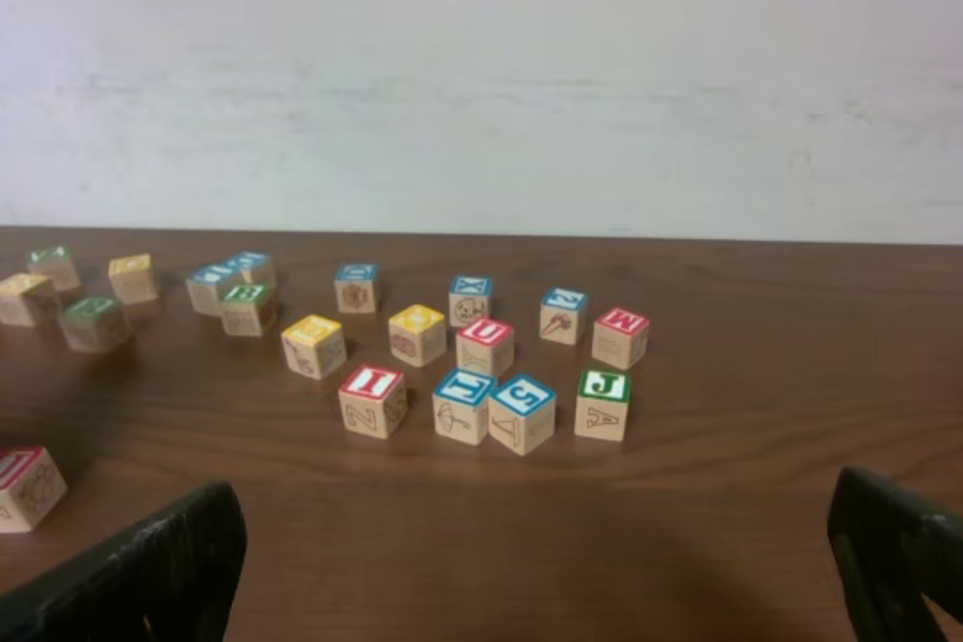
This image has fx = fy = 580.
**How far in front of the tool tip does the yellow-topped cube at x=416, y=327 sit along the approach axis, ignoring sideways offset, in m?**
About 0.289 meters along the axis.

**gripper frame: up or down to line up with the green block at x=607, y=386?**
Shift down.

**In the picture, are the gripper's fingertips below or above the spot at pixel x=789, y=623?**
The gripper's fingertips appear above the spot at pixel x=789, y=623 in the picture.

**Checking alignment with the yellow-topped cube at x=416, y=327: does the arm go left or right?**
Should be left.

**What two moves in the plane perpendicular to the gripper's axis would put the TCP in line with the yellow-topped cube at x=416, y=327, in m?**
It's 0.076 meters left and 0.100 meters down.

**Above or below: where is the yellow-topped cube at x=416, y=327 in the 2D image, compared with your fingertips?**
In the 2D image, the yellow-topped cube at x=416, y=327 is above the fingertips.

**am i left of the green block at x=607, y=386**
Yes

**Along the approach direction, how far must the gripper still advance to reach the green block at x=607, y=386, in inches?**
8.9 inches along the approach axis.

